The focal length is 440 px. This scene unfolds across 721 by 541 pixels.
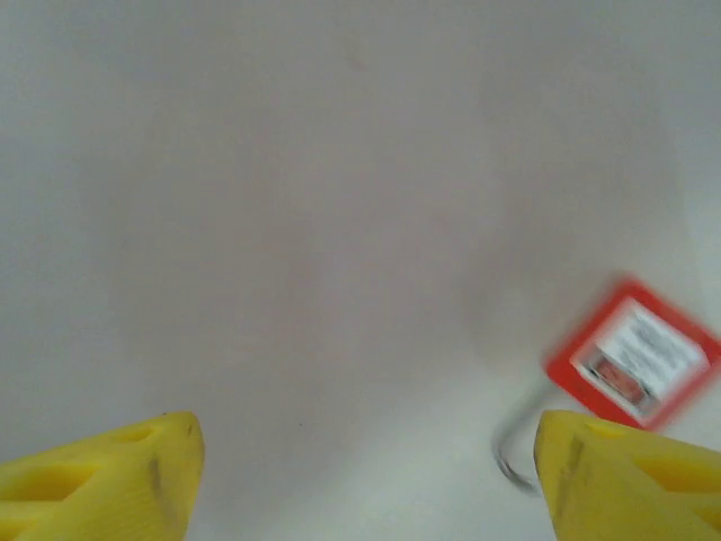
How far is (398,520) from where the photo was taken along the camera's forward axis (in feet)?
0.661

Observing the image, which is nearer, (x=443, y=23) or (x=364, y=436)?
(x=443, y=23)

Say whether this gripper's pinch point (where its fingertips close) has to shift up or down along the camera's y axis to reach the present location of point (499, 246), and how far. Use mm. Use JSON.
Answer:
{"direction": "up", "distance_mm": 44}

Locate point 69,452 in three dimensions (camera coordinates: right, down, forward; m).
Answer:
(-0.049, 0.031, 0.073)

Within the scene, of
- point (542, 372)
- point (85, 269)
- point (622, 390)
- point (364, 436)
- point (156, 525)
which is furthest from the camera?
point (85, 269)

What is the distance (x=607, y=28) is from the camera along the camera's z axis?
16.4cm

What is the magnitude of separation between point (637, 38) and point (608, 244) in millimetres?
75

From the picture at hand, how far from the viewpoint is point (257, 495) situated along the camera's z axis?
22.9cm

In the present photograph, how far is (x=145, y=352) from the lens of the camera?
253 mm

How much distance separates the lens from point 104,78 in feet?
0.839

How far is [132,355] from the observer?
0.841ft

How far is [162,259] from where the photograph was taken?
0.805ft

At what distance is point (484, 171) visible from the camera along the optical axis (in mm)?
181

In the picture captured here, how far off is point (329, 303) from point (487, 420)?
3.39 inches

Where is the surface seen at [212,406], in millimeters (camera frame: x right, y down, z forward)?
(-80, 73, 237)

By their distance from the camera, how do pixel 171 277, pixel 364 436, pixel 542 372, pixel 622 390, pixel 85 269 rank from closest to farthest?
pixel 622 390 → pixel 542 372 → pixel 364 436 → pixel 171 277 → pixel 85 269

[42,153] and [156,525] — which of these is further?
[42,153]

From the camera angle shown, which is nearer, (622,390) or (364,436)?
(622,390)

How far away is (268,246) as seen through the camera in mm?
220

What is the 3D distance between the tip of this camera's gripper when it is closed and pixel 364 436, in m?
0.120

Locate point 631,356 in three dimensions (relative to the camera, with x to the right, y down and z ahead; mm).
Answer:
(91, 29, 148)

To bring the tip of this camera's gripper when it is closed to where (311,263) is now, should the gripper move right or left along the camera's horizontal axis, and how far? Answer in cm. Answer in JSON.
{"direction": "left", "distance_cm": 2.5}

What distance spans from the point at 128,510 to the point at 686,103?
0.656 ft

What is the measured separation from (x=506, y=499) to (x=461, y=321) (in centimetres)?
7.7

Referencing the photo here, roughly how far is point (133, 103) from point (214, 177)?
0.072 metres

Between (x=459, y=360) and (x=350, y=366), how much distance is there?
50 mm

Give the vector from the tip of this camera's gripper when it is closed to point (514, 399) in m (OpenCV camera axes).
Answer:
(0.061, 0.018, 0.087)
